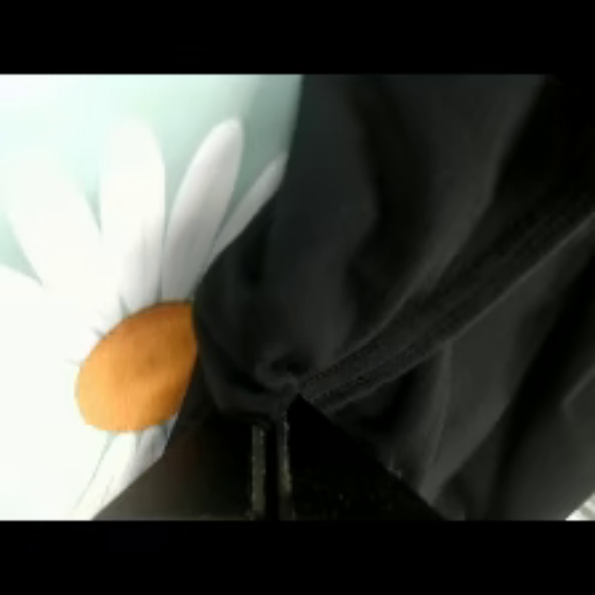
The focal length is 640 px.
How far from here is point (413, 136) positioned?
14.8 cm

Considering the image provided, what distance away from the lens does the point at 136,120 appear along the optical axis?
12.1cm

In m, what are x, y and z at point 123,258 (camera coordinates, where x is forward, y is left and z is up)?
(0.134, 0.032, 0.010)

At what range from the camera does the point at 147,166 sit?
128mm

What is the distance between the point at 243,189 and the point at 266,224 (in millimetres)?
11

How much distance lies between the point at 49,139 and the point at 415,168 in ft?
0.27

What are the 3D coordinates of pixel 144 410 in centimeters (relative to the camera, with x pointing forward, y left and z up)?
(16.0, 3.3, -2.6)

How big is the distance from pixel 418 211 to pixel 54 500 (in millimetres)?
113

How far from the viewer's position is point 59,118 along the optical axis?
0.366 ft

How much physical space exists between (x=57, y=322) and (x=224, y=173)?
0.157 feet

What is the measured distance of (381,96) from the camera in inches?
5.76

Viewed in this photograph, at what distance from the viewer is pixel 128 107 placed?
119 mm

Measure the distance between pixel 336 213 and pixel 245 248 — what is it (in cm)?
2.3

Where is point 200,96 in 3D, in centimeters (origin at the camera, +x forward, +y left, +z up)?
(12.7, 1.5, 4.2)

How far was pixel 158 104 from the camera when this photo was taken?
12.2cm

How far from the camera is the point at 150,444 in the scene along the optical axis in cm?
16.8

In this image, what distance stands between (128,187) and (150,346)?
1.61 inches

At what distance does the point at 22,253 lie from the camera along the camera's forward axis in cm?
11.9
